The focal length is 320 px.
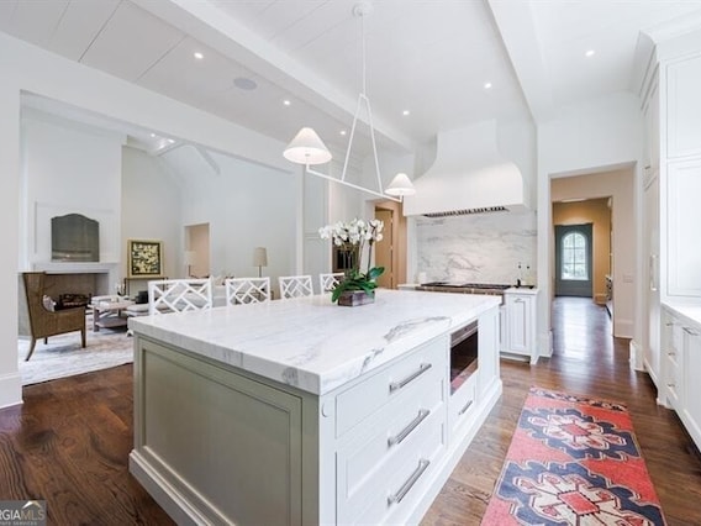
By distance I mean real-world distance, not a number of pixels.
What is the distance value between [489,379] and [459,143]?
3202 mm

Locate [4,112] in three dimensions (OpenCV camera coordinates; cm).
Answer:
(-291, -126, 282)

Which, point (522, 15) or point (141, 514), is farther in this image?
point (522, 15)

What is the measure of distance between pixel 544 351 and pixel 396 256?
3261mm

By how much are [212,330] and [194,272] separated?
30.4 feet

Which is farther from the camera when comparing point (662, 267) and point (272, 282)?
point (272, 282)

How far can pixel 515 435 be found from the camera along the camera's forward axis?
85.4 inches

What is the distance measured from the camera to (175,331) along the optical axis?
1.41m

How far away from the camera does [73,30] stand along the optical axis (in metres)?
2.76

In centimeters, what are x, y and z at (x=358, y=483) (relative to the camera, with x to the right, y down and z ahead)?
(3, 76, 110)

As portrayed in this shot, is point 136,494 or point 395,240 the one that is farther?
point 395,240

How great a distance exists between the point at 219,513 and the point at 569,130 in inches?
190

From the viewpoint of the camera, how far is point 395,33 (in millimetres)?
2638

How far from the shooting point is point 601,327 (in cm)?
557

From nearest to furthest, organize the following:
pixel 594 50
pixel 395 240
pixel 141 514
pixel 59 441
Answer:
pixel 141 514, pixel 59 441, pixel 594 50, pixel 395 240

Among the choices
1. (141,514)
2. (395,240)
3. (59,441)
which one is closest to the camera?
(141,514)

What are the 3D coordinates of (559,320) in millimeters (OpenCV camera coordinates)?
(4341, 1189, 6412)

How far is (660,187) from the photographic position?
8.10 feet

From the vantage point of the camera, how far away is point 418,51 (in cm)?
285

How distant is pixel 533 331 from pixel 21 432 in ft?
15.4

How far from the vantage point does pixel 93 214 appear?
291 inches

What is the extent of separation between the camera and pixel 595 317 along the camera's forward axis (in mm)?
6594

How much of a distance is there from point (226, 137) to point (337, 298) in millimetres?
3308
